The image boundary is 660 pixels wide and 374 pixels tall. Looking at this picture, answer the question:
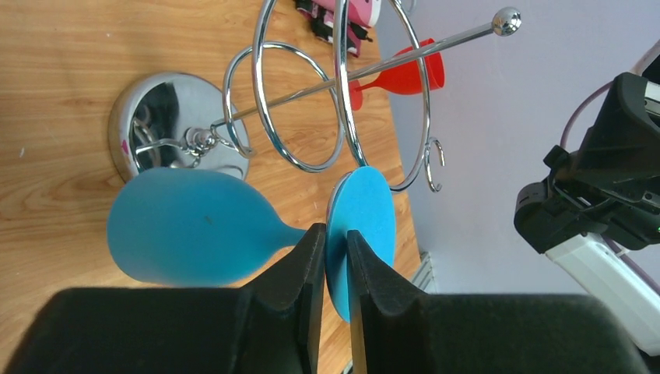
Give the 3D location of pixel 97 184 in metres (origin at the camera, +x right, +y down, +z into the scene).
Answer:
(-0.198, -0.005, 0.277)

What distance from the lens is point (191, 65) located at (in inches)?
14.23

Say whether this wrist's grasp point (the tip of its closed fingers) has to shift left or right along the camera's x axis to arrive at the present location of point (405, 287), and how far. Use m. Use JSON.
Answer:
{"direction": "right", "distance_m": 0.018}

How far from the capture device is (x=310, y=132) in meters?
0.53

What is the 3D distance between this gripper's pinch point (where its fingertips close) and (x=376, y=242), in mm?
30

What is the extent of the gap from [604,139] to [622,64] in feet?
1.61

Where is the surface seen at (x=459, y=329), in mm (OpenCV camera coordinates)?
(12, 13, 31)

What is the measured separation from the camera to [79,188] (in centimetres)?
26.6

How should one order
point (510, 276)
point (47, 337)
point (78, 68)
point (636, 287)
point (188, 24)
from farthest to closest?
1. point (510, 276)
2. point (636, 287)
3. point (188, 24)
4. point (78, 68)
5. point (47, 337)

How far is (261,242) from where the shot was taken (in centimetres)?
17.6

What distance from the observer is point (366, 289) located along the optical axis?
0.08 meters

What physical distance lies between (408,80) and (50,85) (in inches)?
18.54

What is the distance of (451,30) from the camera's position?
741 mm

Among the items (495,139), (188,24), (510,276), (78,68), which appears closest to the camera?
(78,68)

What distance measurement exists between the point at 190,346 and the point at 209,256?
16.2cm

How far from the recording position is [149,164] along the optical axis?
0.969ft

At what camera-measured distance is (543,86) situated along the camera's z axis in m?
0.68

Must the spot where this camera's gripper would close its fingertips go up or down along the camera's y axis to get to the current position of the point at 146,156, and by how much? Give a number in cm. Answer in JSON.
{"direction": "up", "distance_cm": 4.9}

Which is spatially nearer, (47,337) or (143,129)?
(47,337)

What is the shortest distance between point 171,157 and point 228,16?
20.7 cm

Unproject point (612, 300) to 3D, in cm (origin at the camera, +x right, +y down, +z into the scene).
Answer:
(33.9, 13.5, 40.7)

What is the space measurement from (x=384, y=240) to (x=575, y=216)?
318 mm

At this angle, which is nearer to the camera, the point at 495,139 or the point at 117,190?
the point at 117,190

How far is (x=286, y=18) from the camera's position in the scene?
501 mm

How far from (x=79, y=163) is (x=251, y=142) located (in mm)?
189

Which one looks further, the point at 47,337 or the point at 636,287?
the point at 636,287

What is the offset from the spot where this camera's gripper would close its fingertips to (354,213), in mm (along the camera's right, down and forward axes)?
(9, -8, 0)
